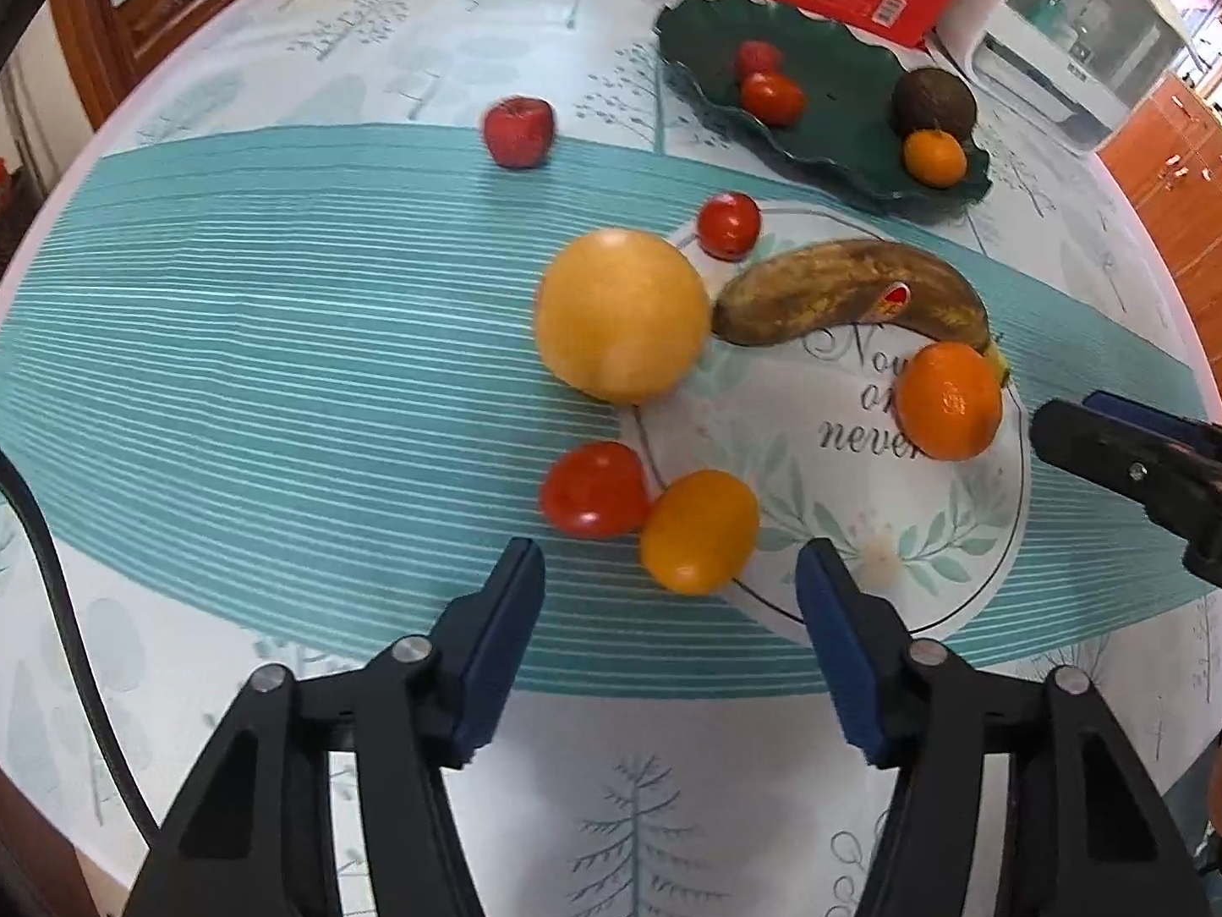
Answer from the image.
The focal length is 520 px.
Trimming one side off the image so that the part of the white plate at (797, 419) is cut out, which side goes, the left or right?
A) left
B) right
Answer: B
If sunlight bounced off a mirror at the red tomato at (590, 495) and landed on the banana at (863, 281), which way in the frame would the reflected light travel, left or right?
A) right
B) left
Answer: A
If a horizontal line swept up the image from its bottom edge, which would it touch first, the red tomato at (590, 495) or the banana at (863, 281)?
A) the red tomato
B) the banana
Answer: A
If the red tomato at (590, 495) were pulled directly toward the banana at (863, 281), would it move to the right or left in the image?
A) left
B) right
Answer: B
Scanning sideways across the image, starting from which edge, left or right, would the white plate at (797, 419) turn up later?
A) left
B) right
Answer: A
